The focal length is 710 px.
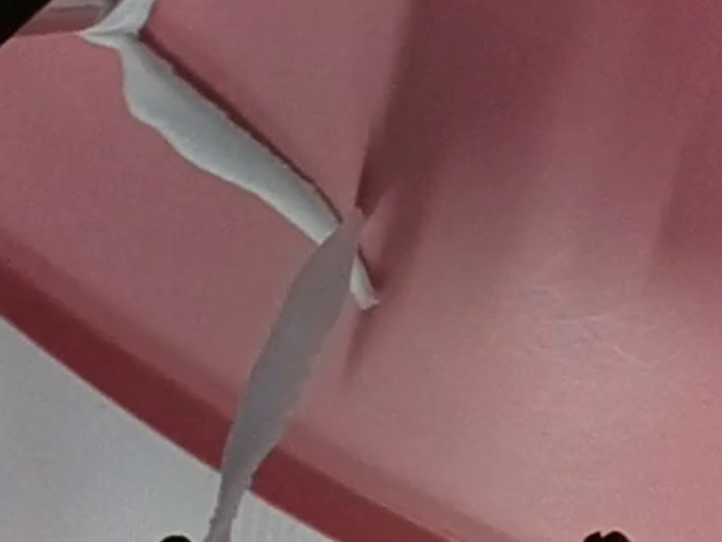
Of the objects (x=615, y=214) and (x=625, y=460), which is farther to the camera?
(x=625, y=460)

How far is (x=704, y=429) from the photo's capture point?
13.9cm

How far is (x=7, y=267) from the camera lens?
21.3 centimetres

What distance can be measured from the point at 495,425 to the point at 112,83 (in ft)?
0.404

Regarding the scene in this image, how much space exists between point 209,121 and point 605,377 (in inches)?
4.07

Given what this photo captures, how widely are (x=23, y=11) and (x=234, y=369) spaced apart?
10.6 cm

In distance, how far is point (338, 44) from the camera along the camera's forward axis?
0.453 feet

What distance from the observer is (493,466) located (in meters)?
0.165

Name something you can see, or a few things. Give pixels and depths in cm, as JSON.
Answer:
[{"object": "thin white dough strip", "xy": [220, 137], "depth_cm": 15.6}]

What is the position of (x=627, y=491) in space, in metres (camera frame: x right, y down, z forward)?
(0.061, 0.052, 0.153)

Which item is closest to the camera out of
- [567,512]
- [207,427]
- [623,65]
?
[623,65]

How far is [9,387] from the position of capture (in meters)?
0.248

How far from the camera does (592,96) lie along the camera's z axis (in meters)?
0.122

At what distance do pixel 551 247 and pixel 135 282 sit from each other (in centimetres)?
11.2

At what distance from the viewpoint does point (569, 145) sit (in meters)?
0.127

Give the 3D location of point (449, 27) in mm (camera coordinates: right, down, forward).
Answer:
(16, -45, 127)

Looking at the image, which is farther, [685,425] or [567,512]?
[567,512]

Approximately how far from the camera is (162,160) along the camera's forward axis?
168mm
